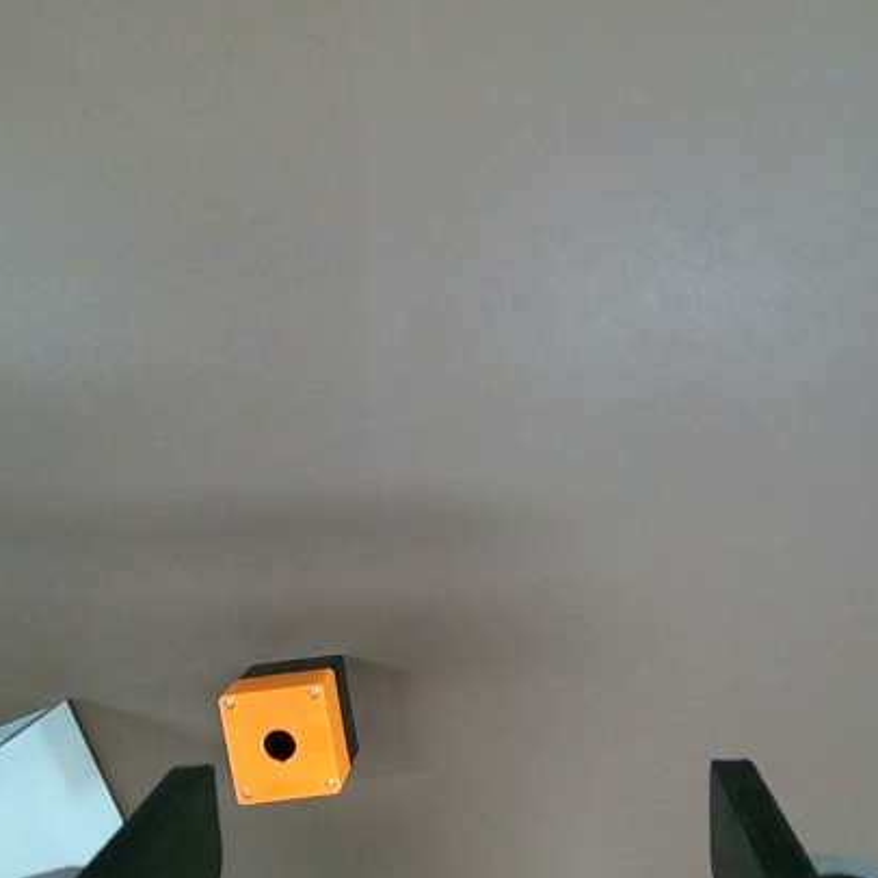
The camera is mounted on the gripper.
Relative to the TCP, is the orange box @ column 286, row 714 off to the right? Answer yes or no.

No.

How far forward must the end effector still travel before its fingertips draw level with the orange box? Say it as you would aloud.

Three hundred eighty millimetres.

